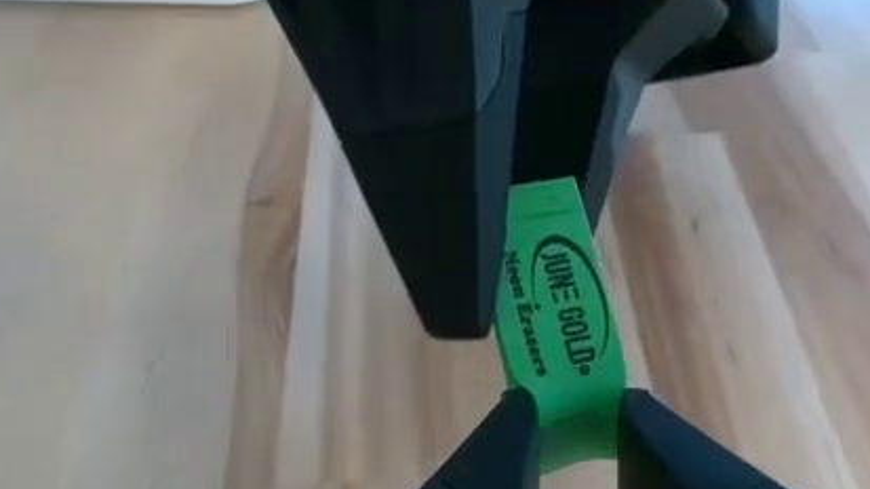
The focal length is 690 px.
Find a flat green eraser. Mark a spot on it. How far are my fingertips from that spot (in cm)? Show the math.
Where the fingertips would meet: at (584, 418), depth ≈ 10.9 cm
Flat green eraser: at (557, 302), depth ≈ 11.0 cm
Ahead = object depth − fingertip depth = 11.0 − 10.9 = 0.1 cm
Right of the fingertips ≈ -0.4 cm
Down from the fingertips ≈ -1.8 cm
Total distance = √(ahead² + right² + down²) = √(0.1² + (-0.4)² + (-1.8)²) = 1.8 cm
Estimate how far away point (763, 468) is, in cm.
16.0
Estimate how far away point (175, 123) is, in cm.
20.5
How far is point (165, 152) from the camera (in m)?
0.20
